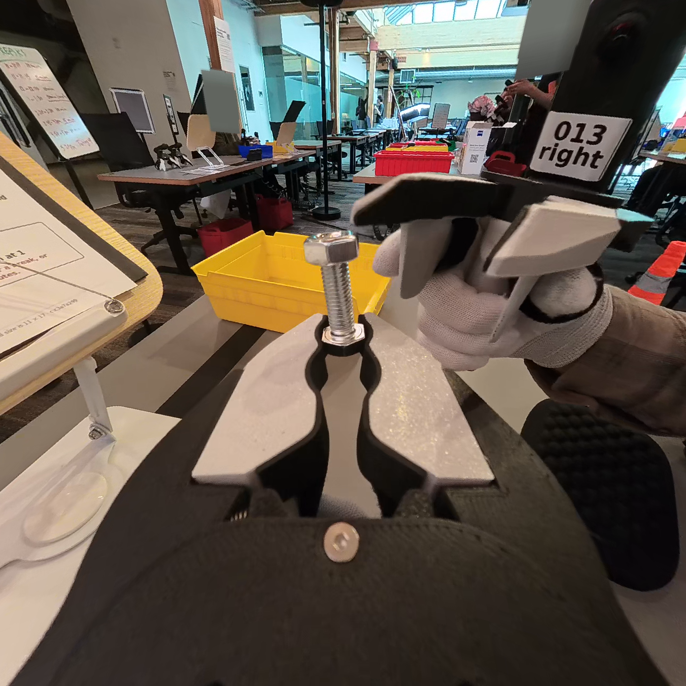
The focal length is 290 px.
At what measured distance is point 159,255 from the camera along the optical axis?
2746mm

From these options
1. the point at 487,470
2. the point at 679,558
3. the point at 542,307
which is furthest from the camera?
the point at 679,558

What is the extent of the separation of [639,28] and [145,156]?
3.44m

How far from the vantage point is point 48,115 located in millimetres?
1052

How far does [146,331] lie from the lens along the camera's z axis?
1.73 metres

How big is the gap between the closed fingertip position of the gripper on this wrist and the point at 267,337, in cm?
37.1

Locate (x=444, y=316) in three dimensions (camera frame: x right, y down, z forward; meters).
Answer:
(0.061, -0.016, 0.174)

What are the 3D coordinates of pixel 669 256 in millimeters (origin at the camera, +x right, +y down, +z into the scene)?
(1124, -298, 992)

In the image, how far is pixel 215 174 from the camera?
2.04 meters

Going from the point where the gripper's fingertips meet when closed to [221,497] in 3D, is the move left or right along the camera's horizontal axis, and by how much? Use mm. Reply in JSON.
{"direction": "left", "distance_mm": 25}

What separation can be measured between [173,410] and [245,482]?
0.37m

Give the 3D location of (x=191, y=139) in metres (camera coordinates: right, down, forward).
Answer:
(-1.113, -1.494, 2.116)

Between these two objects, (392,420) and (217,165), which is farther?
(217,165)

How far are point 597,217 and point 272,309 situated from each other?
420mm

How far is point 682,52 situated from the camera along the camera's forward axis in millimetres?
123

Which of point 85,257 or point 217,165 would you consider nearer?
point 85,257

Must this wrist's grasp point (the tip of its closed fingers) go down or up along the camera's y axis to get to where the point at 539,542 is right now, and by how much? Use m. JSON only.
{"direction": "down", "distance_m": 0.047}

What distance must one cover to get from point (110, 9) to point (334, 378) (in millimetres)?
8038

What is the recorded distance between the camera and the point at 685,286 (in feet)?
6.29

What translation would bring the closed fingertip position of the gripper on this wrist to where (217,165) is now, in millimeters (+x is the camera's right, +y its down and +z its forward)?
(-1050, -1472, 2257)

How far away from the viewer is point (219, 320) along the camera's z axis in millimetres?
534

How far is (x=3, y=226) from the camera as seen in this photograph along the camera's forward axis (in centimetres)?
21.9

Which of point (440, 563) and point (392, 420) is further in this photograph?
point (392, 420)

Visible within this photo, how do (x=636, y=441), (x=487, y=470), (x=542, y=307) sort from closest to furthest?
(x=487, y=470) < (x=542, y=307) < (x=636, y=441)

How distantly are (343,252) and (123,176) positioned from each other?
8.438 feet

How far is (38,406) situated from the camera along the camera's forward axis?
1.31m

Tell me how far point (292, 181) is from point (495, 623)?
14.929 feet
